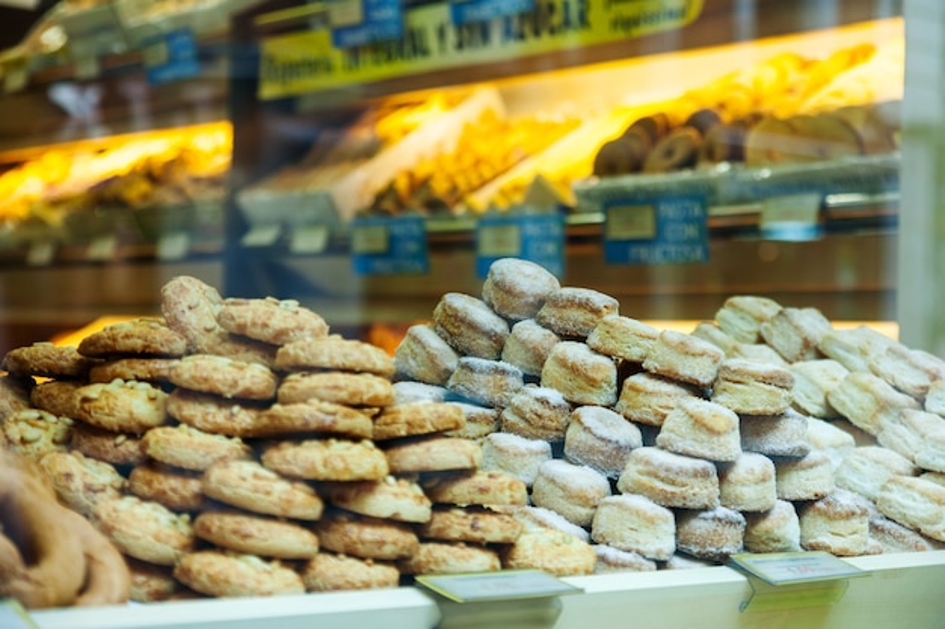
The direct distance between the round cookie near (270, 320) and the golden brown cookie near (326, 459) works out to 0.115 meters.
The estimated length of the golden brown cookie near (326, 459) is 0.072 meters.
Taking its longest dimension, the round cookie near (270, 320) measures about 0.067 meters.
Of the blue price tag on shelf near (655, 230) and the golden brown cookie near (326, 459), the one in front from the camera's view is the golden brown cookie.
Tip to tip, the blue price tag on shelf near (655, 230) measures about 0.116 meters.
